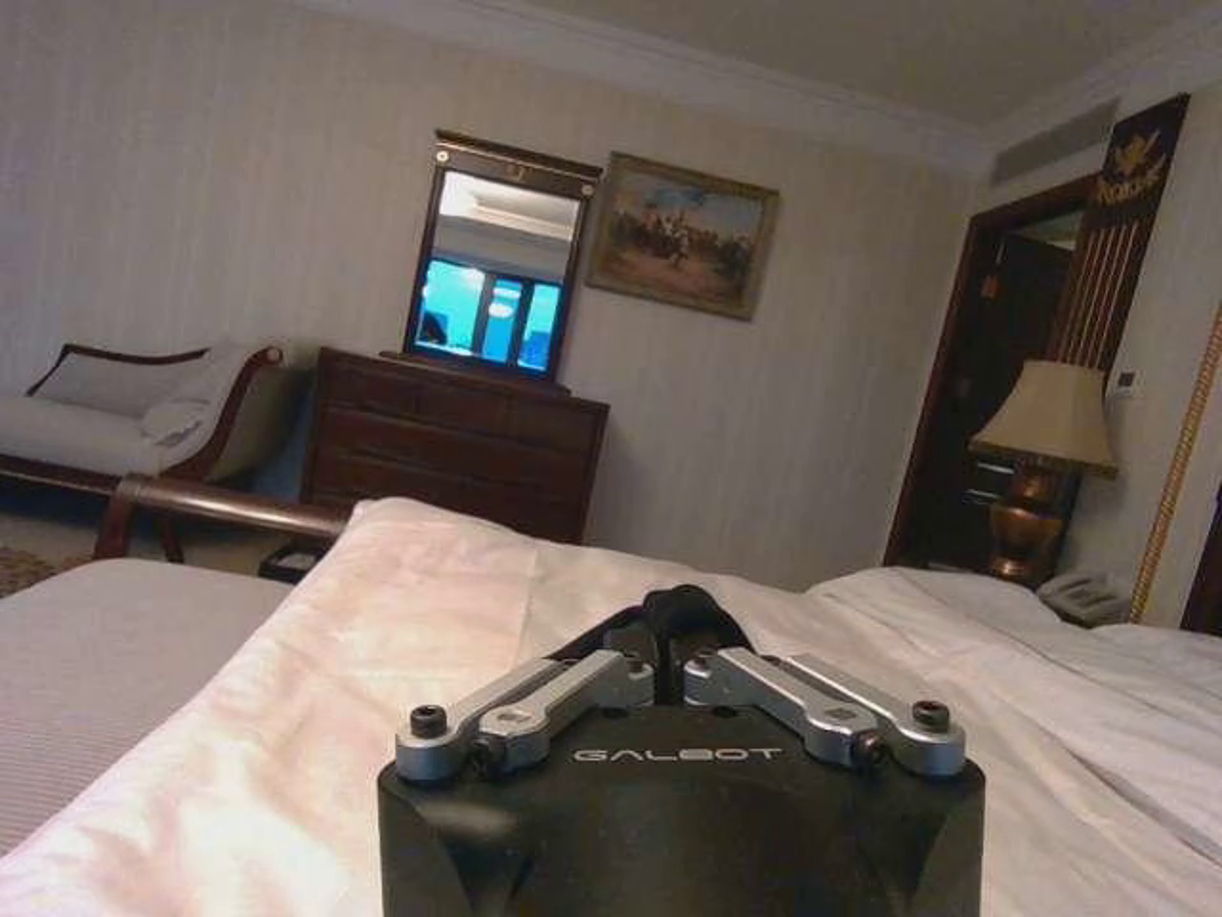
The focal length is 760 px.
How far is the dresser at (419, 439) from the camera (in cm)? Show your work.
Physical size ≈ 108.8 cm
Edge pixels: (313, 423), (594, 466)
Apparent size = sqrt((594 - 313)^2 + (466 - 423)^2) = 284 px
Depth = focal length * physical size / apparent size = 760 * 108.8 / 284 = 291.2 cm
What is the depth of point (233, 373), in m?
2.61
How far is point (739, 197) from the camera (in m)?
3.37
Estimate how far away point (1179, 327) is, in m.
2.21
